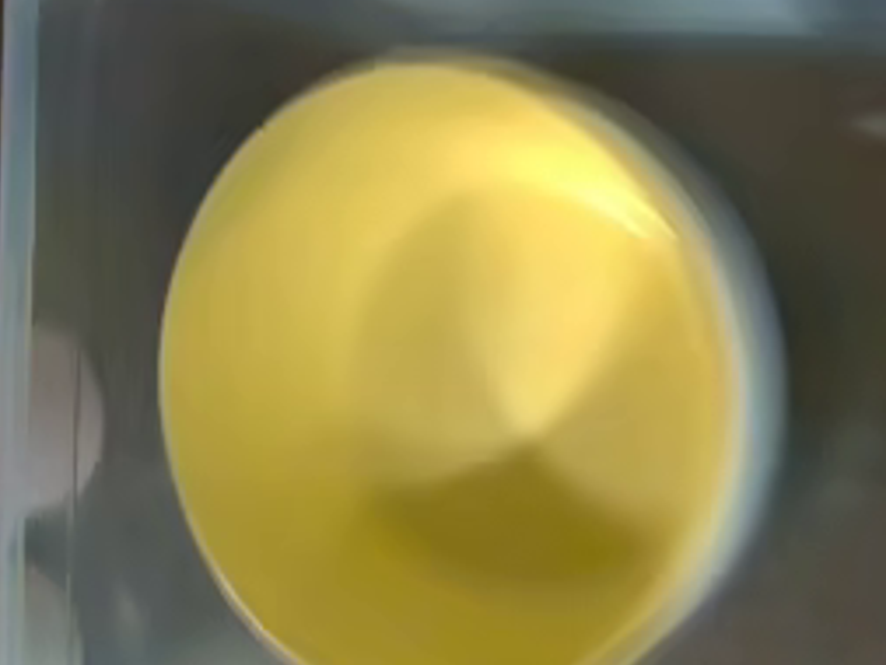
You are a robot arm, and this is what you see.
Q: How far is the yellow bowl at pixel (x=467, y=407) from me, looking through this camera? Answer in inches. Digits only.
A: 10.0
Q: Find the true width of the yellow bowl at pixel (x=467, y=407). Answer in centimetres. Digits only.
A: 12.0
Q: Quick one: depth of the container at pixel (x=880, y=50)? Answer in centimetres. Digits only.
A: 22.7
